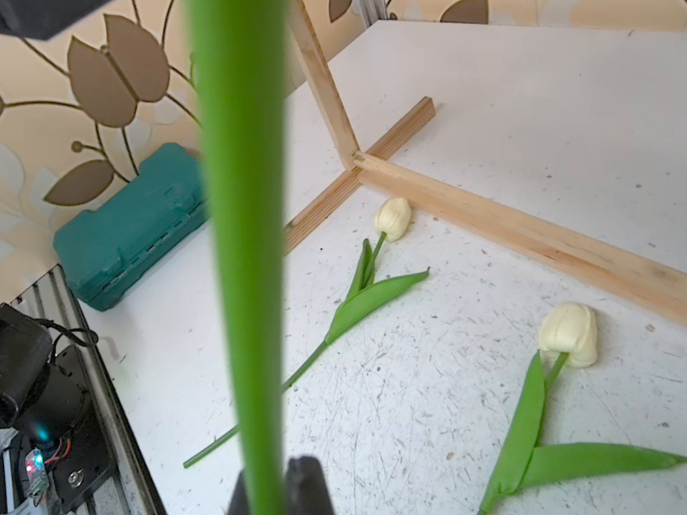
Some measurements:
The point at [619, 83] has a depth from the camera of 20.9 inches.
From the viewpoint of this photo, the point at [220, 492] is 14.9 inches away.
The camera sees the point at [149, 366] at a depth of 19.4 inches.
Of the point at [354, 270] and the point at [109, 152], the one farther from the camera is the point at [109, 152].
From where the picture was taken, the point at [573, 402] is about 13.7 inches away.
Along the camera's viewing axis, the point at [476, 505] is 12.8 inches out.
